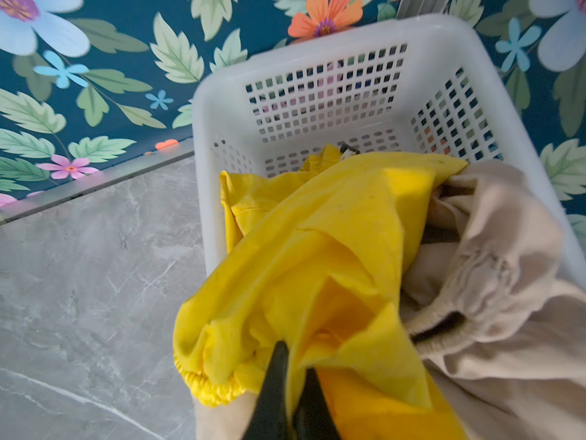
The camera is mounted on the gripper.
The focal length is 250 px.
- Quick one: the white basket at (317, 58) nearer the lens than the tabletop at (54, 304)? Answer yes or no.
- yes
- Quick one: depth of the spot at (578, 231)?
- 21.0 centimeters
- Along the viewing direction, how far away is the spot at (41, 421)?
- 28.1 centimeters
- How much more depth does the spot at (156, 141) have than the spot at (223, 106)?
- 11.1 centimeters
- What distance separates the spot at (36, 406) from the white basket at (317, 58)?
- 47.4 centimeters
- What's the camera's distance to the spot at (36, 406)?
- 28.5 centimeters
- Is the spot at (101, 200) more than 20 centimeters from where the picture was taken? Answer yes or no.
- yes
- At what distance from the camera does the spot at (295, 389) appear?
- 6.8 centimeters
